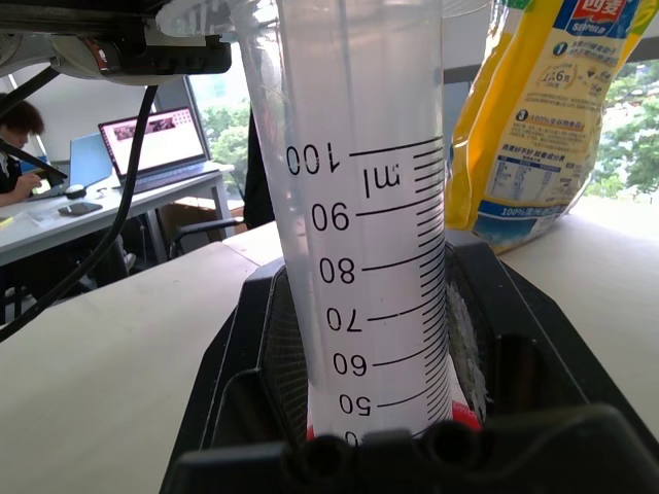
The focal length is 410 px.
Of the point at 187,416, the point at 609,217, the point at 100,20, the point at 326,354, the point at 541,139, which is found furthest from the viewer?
the point at 609,217

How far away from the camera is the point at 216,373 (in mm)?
63

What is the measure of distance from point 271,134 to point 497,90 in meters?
0.308

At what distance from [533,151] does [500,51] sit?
0.280 ft

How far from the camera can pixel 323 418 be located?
3.37 inches

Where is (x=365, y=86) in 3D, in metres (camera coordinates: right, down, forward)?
(0.006, -0.025, 0.064)

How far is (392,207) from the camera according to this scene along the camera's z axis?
69mm

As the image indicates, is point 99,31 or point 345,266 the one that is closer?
point 345,266

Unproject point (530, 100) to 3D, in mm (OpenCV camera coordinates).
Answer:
(164, -117, 321)

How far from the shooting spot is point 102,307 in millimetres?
413

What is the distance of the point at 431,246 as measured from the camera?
7.6 cm

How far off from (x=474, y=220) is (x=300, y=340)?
1.096 ft

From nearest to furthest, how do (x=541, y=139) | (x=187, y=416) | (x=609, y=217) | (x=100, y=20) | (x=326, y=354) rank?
(x=187, y=416) → (x=326, y=354) → (x=100, y=20) → (x=541, y=139) → (x=609, y=217)

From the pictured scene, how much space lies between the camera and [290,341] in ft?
0.259

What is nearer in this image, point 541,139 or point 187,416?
point 187,416

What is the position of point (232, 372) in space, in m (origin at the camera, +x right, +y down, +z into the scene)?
(-0.014, 0.019, 0.062)

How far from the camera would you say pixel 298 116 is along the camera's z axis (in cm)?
6.6

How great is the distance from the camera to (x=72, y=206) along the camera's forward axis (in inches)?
43.43

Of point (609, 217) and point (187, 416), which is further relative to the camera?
point (609, 217)

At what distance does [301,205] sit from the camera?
0.071m

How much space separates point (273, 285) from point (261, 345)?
0.017 meters

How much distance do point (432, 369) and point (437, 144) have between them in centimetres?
4.6

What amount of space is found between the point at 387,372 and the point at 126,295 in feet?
1.377
